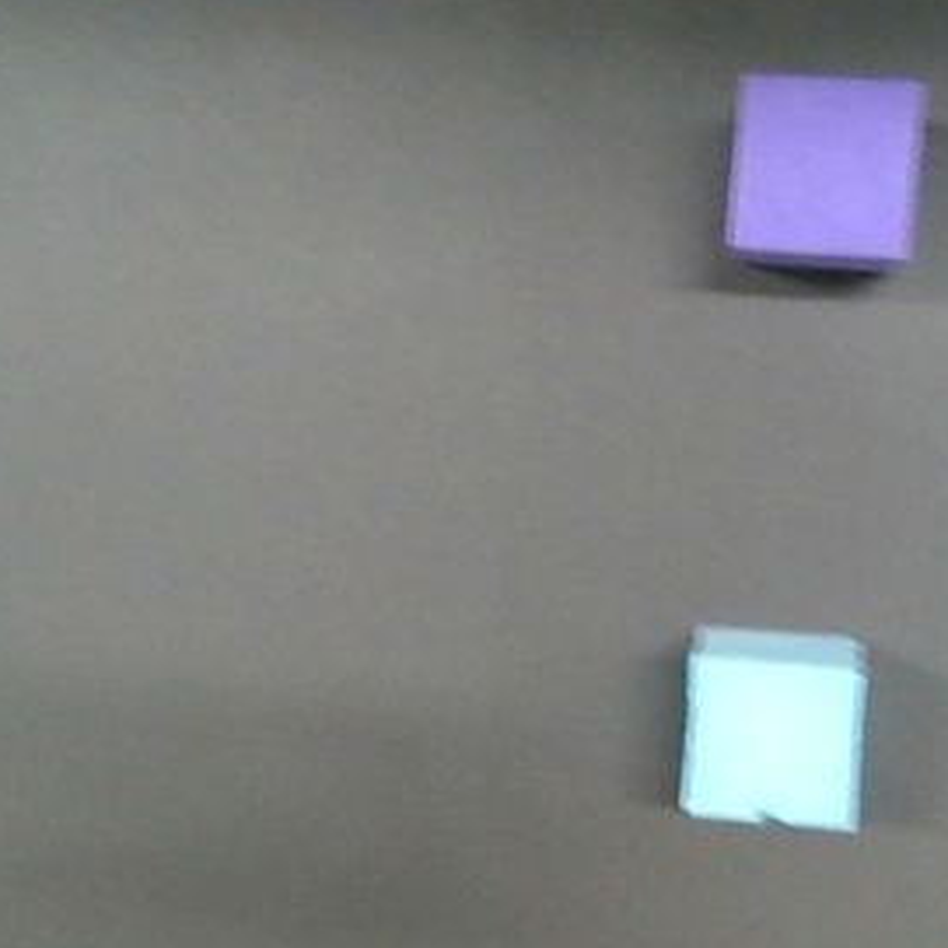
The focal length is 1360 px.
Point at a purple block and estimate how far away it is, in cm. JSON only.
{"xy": [827, 173], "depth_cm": 46.7}
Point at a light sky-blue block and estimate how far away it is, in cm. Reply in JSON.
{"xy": [778, 697], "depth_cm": 48.7}
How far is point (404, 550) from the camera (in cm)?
56.6
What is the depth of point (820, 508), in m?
0.54
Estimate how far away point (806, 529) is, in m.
0.54
